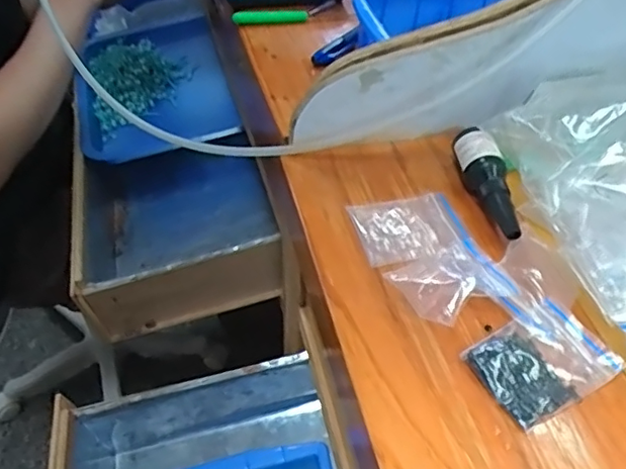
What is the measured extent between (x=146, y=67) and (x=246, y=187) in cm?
23.7

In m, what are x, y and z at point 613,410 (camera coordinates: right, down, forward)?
(0.146, 0.086, 0.293)

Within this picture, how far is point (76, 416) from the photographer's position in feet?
1.60

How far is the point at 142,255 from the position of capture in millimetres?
722

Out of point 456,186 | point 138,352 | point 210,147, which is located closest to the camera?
point 456,186

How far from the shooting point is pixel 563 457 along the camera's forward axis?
27.5 cm

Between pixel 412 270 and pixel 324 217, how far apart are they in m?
0.07

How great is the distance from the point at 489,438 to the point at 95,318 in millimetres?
445

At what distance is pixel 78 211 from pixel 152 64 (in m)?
0.29

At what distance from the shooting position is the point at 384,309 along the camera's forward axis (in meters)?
0.32

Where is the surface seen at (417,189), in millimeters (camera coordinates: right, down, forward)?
(69, -30, 397)

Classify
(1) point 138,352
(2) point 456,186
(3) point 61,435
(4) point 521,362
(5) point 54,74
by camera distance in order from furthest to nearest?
(1) point 138,352, (5) point 54,74, (3) point 61,435, (2) point 456,186, (4) point 521,362

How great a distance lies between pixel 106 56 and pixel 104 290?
0.42 metres

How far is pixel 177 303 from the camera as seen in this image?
2.030ft

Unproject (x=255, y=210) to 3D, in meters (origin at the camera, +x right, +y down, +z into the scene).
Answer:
(-0.072, -0.029, 0.728)

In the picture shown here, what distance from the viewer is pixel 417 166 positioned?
0.41 meters

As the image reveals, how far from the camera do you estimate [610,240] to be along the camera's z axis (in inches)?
13.02

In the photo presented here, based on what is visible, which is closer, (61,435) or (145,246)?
(61,435)

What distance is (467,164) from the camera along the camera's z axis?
39.0cm

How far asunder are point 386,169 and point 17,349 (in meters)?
1.14

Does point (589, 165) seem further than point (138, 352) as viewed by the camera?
No

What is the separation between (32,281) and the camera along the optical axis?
2.501 feet

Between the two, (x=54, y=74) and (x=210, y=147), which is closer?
(x=54, y=74)
